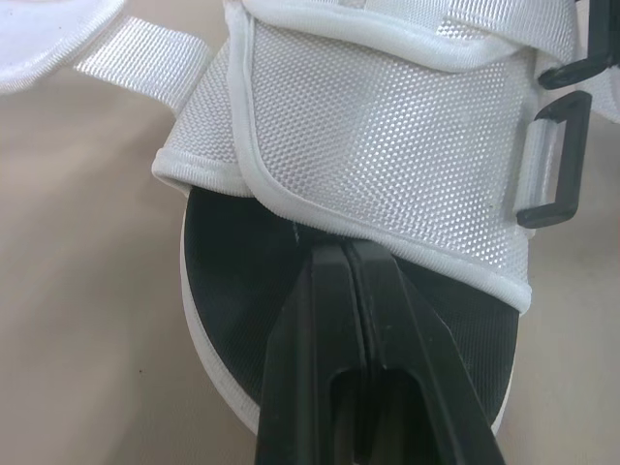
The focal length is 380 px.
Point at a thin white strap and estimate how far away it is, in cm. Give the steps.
Pixel: (147, 58)
Opposite edges: (99, 37), (198, 80)
Apparent span = sqrt((198 - 99)^2 + (80 - 37)^2) = 108 px
Physical span ≈ 3.3 cm
Depth = focal length * physical span / apparent span = 380 * 3.3 / 108 = 11.6 cm
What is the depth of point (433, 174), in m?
0.101
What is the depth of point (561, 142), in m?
0.104
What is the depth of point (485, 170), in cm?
10.7
